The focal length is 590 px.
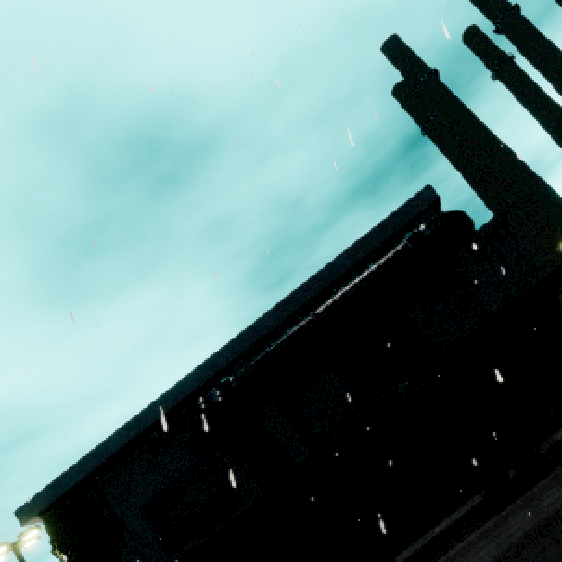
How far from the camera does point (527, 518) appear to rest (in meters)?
11.5

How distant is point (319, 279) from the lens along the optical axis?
24.5 metres

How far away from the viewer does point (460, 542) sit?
48.9ft

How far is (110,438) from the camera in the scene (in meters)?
25.7

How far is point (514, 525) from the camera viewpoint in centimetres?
1182

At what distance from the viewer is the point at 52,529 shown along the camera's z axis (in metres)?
26.1

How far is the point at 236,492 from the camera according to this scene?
2462 cm

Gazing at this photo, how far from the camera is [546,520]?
1021 cm
